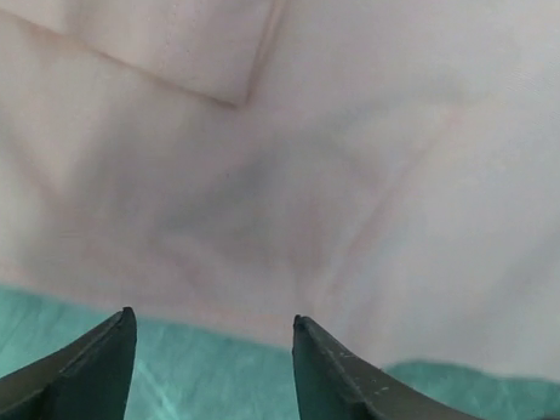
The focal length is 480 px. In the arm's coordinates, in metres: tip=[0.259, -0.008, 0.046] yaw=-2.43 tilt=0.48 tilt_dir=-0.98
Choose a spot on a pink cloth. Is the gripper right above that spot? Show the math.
Pink cloth: at (381, 157)
Spot straight below the gripper: (211, 276)
Error right in the image ≈ 0.060 m
Error up in the image ≈ 0.046 m
Image right, in the arm's axes = (cos(yaw), sin(yaw)) = (cos(-2.43), sin(-2.43)) = (-0.757, -0.653)
Image up, in the arm's axes = (-sin(yaw), cos(yaw)) = (0.653, -0.757)
Move = error right × image right + error up × image up = 0.060 × (-0.757, -0.653) + 0.046 × (0.653, -0.757) = (-0.015, -0.074) m
New position = tip + move = (0.259, -0.008) + (-0.015, -0.074) = (0.244, -0.082) m
Distance to move = √((-0.015)² + (-0.074)²) = 0.076 m
Lined up (within 0.02 m)? 0.076 ≥ 0.02, so no
